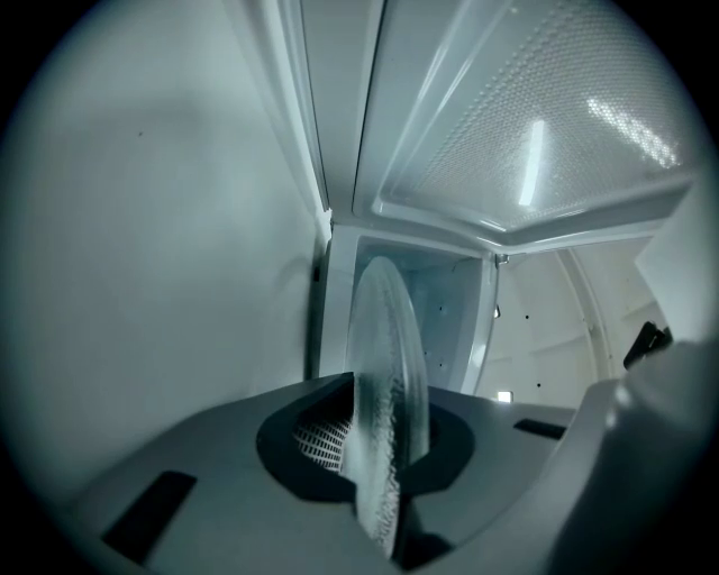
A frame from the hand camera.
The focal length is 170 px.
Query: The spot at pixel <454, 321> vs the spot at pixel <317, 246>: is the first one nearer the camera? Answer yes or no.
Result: no
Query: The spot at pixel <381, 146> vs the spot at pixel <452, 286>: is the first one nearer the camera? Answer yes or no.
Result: yes
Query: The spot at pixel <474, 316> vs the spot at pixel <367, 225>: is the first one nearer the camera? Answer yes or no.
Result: no
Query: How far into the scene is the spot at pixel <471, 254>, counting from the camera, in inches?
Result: 7.7 in
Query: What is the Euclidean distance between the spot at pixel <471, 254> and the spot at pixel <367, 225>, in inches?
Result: 5.6 in
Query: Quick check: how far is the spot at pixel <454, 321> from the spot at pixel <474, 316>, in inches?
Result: 2.3 in
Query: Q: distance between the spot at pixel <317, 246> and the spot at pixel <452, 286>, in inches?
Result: 9.0 in
